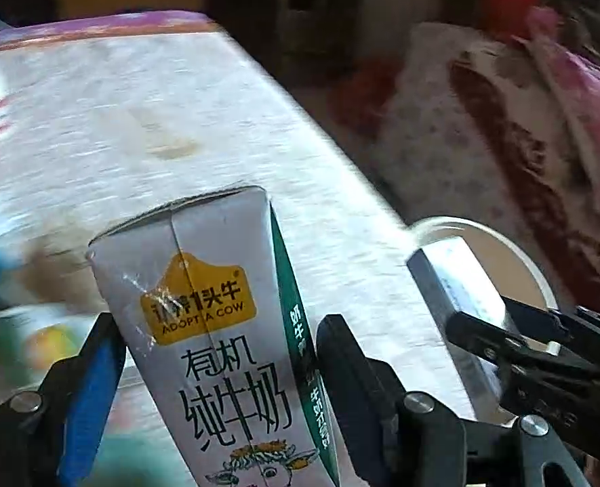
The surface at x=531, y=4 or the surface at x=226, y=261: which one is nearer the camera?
the surface at x=226, y=261
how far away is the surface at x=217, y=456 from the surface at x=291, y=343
4.2 cm
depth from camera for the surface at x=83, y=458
6.7 cm
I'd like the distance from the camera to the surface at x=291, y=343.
10.9 cm
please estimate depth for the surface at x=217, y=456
11.0 cm
